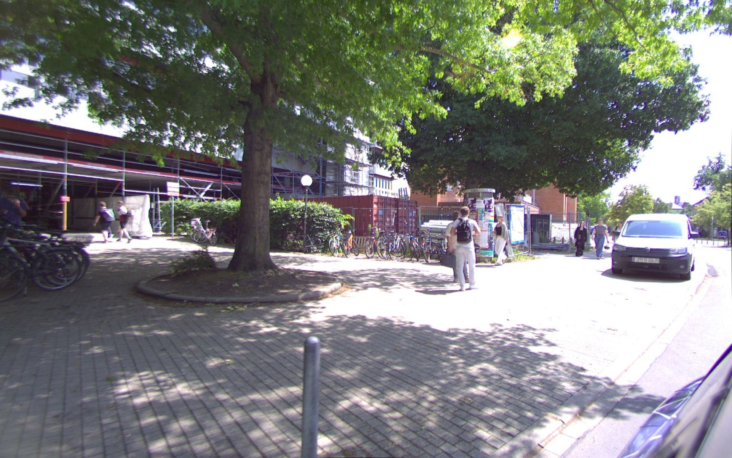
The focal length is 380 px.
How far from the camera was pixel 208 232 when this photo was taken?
16.2m

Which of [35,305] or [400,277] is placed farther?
[400,277]

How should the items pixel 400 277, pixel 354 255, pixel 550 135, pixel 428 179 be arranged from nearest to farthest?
1. pixel 400 277
2. pixel 354 255
3. pixel 550 135
4. pixel 428 179

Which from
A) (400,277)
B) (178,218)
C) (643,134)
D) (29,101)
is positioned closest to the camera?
(29,101)

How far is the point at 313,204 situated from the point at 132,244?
7405 millimetres

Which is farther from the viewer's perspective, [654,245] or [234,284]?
[654,245]

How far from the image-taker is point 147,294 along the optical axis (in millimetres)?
6210

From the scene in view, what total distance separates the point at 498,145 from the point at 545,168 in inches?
305

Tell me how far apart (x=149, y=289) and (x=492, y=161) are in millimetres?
24253

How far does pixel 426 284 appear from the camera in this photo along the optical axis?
28.1ft

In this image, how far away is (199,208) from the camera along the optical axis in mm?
18269

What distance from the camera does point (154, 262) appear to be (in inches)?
422

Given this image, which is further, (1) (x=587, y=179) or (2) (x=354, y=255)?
(1) (x=587, y=179)

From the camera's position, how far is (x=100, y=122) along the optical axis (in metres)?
7.00

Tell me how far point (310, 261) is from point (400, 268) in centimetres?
310

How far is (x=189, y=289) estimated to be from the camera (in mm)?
6402

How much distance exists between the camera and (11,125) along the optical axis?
16.7m

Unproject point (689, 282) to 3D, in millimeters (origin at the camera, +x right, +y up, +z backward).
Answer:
(8231, -1386, -9492)

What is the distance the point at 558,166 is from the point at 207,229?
23.4 meters

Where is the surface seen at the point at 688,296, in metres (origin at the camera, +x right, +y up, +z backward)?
(6.95, -1.46, -8.02)

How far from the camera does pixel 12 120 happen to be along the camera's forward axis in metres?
16.7

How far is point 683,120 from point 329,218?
20307mm

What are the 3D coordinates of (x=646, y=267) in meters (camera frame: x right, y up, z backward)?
(7.73, -1.11, -10.26)
